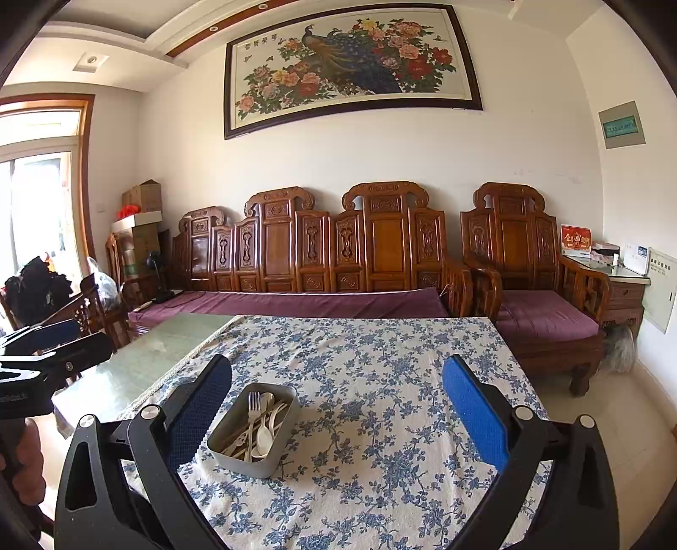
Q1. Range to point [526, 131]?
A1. 1.134 m.

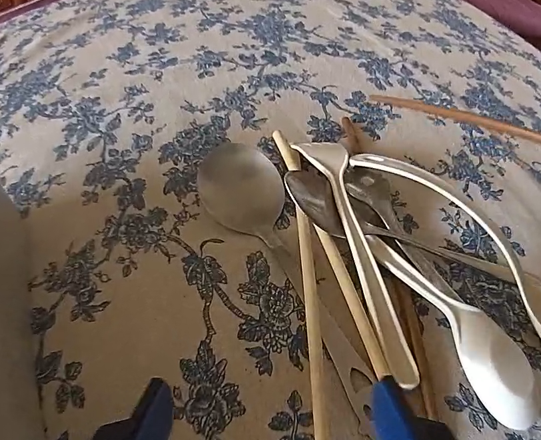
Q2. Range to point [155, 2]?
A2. 0.428 m.

